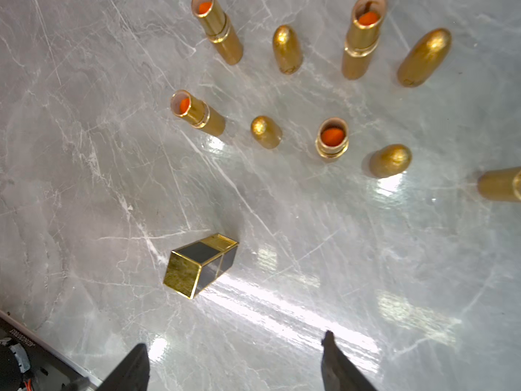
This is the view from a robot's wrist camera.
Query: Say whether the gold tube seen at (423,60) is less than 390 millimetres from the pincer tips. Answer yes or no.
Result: Yes.
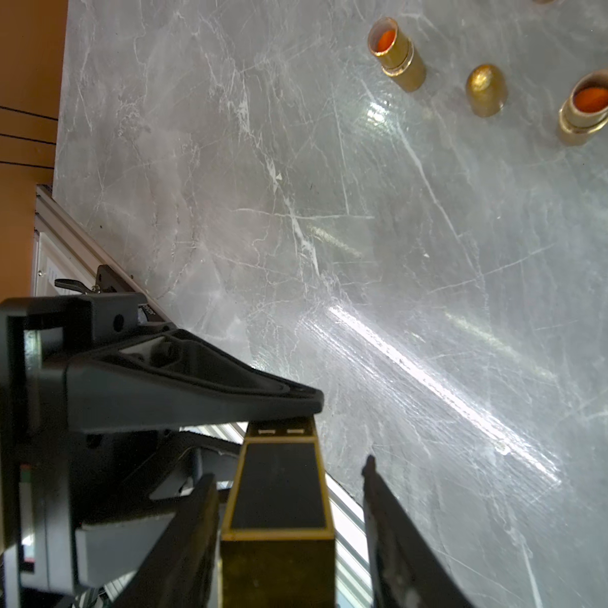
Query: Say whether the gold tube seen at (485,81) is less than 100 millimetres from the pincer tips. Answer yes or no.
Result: No.
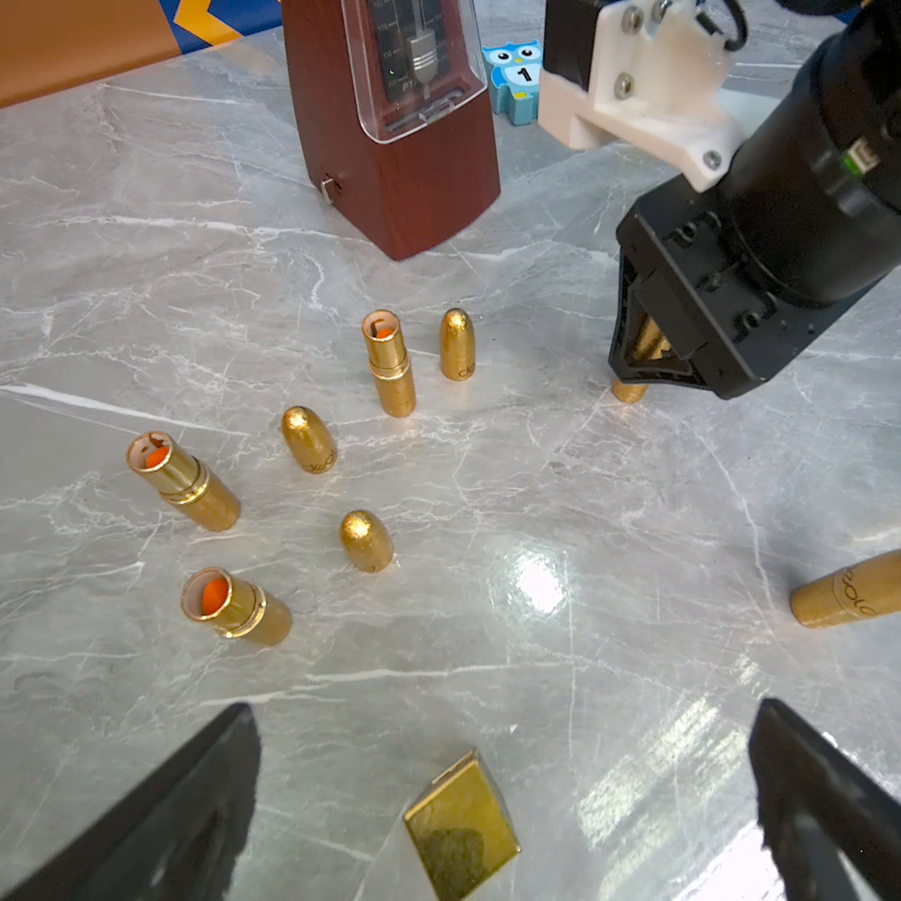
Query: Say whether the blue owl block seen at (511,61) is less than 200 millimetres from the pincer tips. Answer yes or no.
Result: No.
